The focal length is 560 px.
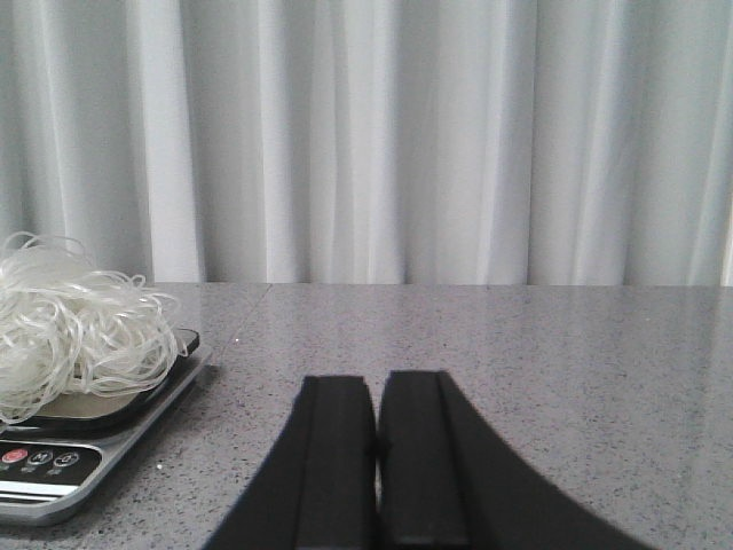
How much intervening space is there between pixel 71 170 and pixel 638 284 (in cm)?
74.8

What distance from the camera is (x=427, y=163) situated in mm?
724

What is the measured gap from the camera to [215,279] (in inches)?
30.48

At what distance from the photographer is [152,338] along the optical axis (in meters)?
0.362

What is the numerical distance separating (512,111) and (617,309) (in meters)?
0.259

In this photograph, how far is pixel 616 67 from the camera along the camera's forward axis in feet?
2.162

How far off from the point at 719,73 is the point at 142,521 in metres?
0.742

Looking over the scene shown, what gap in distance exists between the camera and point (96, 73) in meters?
0.721

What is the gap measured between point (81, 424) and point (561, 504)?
12.81 inches

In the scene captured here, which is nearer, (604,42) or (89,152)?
(604,42)

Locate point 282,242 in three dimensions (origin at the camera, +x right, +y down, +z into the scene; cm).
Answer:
(-10.8, -2.6, 75.3)

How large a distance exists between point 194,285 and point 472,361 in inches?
15.57

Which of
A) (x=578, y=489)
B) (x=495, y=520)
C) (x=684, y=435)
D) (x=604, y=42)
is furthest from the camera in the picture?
(x=604, y=42)

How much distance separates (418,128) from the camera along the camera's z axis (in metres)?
0.712

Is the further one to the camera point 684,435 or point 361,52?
point 361,52

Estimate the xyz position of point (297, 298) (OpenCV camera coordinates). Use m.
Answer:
(-0.078, 0.044, 0.670)

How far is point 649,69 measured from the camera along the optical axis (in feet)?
2.222

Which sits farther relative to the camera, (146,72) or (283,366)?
(146,72)

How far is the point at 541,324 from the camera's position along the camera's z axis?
0.579m

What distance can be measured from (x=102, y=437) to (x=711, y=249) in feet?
2.369

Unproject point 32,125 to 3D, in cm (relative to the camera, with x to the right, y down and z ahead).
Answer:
(-43.1, -17.8, 74.3)

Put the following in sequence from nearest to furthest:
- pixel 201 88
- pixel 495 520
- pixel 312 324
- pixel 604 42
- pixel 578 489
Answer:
pixel 495 520 < pixel 578 489 < pixel 312 324 < pixel 604 42 < pixel 201 88

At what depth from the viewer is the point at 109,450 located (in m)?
0.317
